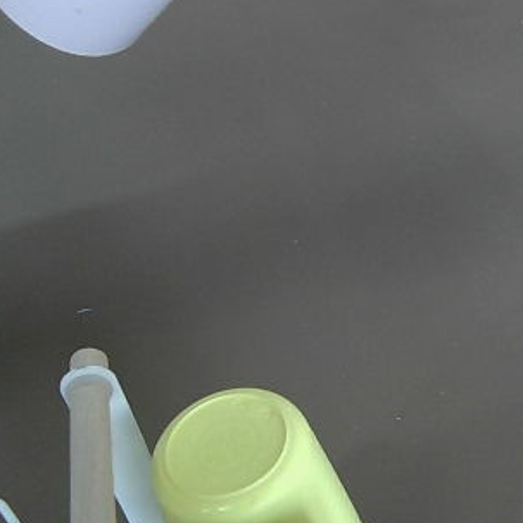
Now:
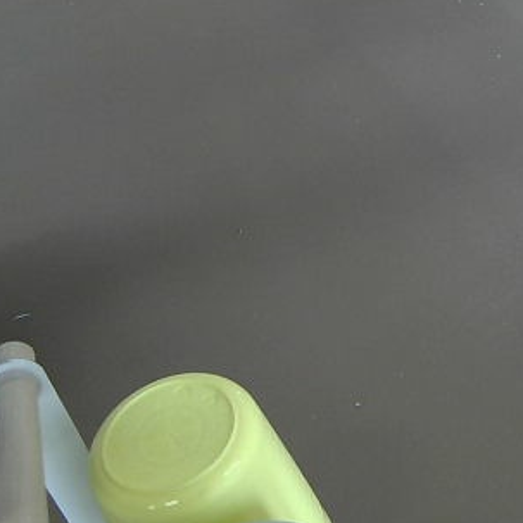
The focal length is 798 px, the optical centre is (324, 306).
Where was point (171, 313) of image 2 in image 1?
[225, 317]
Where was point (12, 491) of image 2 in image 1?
[86, 487]
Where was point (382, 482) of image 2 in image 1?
[417, 496]
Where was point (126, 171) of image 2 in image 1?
[189, 176]
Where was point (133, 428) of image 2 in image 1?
[194, 436]
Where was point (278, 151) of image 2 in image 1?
[336, 164]
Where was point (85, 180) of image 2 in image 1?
[150, 182]
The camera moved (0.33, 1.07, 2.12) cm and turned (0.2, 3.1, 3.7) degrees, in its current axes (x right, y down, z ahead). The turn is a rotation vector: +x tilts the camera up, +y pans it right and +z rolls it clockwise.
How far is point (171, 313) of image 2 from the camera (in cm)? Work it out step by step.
In image 1: (225, 317)
Lens distortion: small
With the camera's turn undone = (225, 317) rotated by (-0.2, -3.1, -3.7) degrees = (182, 328)
Disparity in y = 328 - 313 = 15 px
Pixels from centre = 328 - 306 = 22 px
Depth = (focal length * move down - pixels from centre * move ahead) / disparity = (798 * 1.07 - 22 * 2.12) / 15 = (853.86 - 46.64) / 15 = 807.22 / 15 = 53.8 cm
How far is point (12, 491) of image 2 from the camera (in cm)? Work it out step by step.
In image 1: (86, 487)
Lens distortion: small
With the camera's turn undone = (86, 487) rotated by (-0.2, -3.1, -3.7) degrees = (51, 510)
Disparity in x = 51 - 12 = 39 px
Pixels from centre = 51 - 324 = -273 px
Depth = (focal length * move right - pixels from centre * move ahead) / disparity = (798 * 0.33 - (-273) * 2.12) / 39 = (263.34 - (-578.76)) / 39 = 842.1 / 39 = 21.6 cm
